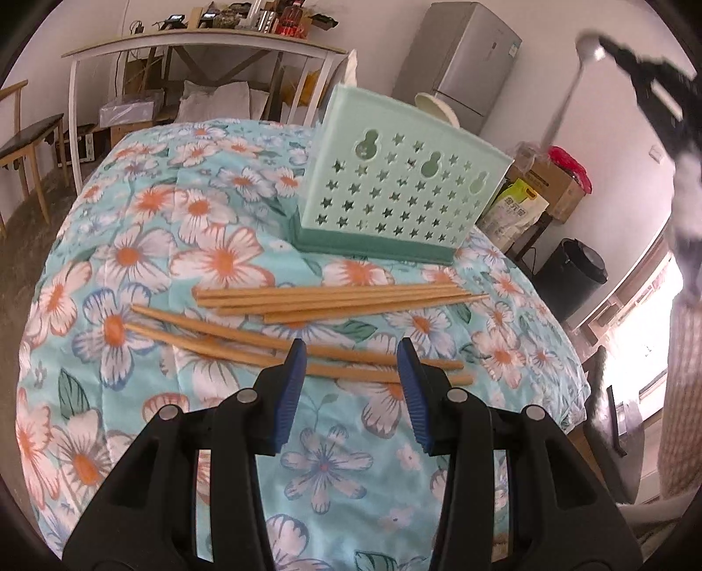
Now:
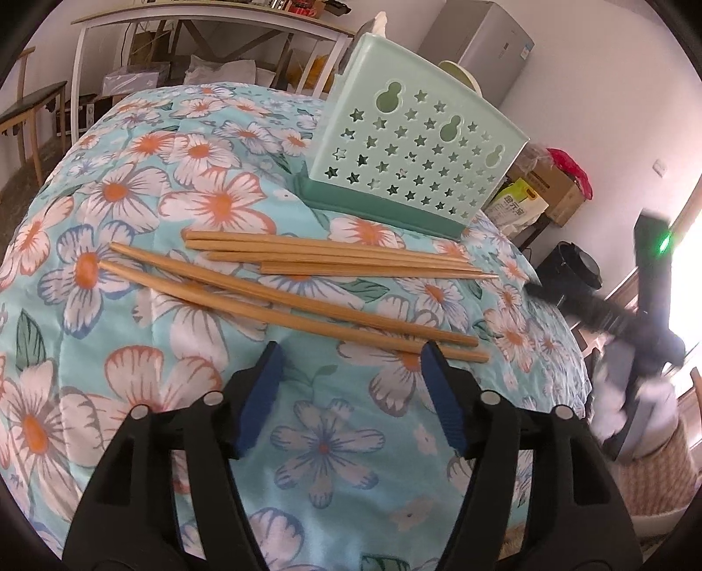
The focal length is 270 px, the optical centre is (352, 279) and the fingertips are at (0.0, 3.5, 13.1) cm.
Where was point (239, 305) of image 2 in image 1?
[247, 355]
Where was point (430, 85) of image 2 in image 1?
[406, 127]
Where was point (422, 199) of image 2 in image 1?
[410, 232]
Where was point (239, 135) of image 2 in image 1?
[234, 184]
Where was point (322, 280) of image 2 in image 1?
[317, 326]
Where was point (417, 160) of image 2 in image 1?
[401, 199]
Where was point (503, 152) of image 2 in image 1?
[487, 177]
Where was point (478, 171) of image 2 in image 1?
[463, 199]
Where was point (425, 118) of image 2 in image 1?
[405, 159]
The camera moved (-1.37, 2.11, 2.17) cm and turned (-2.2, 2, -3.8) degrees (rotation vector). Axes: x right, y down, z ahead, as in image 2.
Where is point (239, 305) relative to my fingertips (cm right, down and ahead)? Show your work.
Same point in image 1: (247, 355)
Lens distortion: too large to triangulate
Depth by eye: about 11.4 cm
Right of the camera: about -5.1 cm
Down from the camera: about 1.2 cm
Offset = (right, down, depth) - fingertips = (-5.1, 1.2, 11.4) - (0.0, 3.5, 13.1) = (-5.1, -2.3, -1.7) cm
Between the fingers? no
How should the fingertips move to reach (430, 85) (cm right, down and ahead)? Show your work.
Same point in image 1: (406, 127)
Lens distortion: too large to triangulate
Depth by eye: about 14.9 cm
Right of the camera: about 5.5 cm
Down from the camera: about -13.7 cm
Offset = (right, down, depth) - fingertips = (5.5, -13.7, 14.9) - (0.0, 3.5, 13.1) = (5.5, -17.2, 1.8) cm
Between the fingers? no
